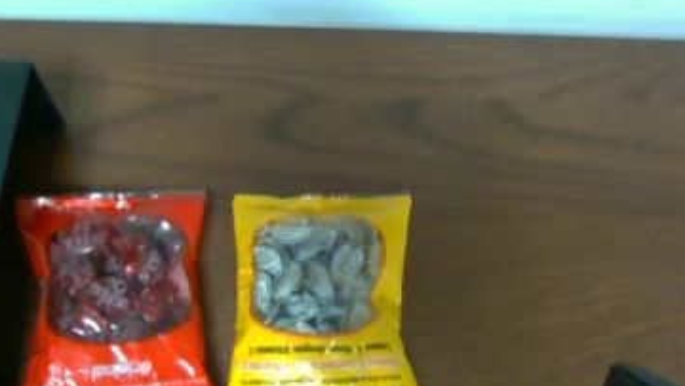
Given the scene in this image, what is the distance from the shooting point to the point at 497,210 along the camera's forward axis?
430mm

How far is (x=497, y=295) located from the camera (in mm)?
402

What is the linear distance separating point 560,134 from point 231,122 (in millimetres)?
241

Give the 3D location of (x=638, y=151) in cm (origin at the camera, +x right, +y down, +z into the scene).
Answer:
(21.6, -3.1, 47.2)

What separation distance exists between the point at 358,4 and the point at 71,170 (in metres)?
0.259

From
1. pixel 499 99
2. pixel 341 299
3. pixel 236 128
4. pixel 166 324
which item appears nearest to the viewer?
pixel 166 324

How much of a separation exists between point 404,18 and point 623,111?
0.605 ft

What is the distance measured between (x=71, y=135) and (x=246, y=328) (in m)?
0.184

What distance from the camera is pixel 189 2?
1.579 feet

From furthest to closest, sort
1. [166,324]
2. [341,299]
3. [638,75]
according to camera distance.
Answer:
[638,75] > [341,299] > [166,324]

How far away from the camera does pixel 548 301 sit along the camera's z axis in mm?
405

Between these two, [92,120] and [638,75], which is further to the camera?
[638,75]

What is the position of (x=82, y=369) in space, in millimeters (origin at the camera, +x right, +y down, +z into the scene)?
(-135, 92, 311)

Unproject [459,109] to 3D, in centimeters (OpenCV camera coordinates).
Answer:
(8.5, -6.2, 46.4)

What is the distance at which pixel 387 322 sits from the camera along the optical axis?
35.5 centimetres

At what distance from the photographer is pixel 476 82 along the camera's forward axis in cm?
47.8

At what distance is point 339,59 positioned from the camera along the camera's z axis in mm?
469

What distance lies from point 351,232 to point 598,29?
12.52 inches

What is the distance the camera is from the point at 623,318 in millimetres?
408

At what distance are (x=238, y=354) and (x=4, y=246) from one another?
0.448ft

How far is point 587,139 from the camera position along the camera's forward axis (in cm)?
47.0

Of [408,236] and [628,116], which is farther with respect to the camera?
[628,116]

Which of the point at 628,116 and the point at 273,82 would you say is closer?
the point at 273,82
